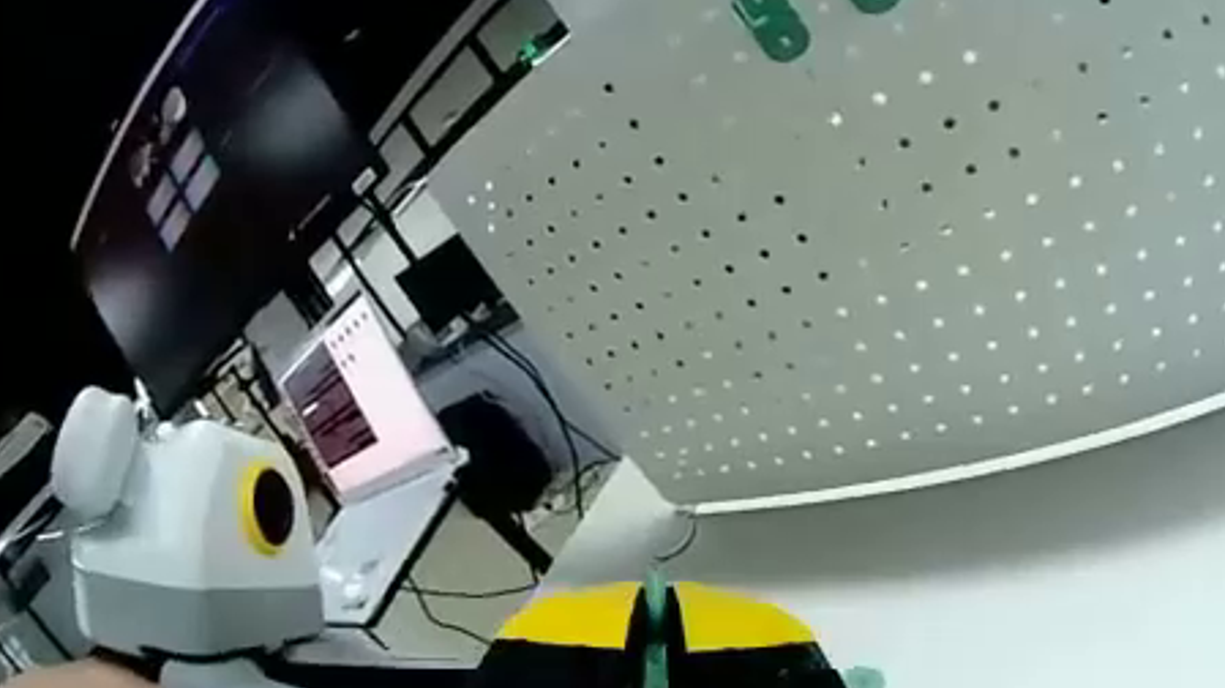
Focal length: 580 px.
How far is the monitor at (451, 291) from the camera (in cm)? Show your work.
Actual size ≈ 35.1 cm
Opposite edges: (428, 255), (465, 313)
Size in pixels = √((465 - 428)² + (313 - 255)²) = 69 px
Distance = focal length × actual size / size in pixels = 580 × 35.1 / 69 = 295.0 cm
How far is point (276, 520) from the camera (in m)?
0.132
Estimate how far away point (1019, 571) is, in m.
0.259
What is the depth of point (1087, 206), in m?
0.225
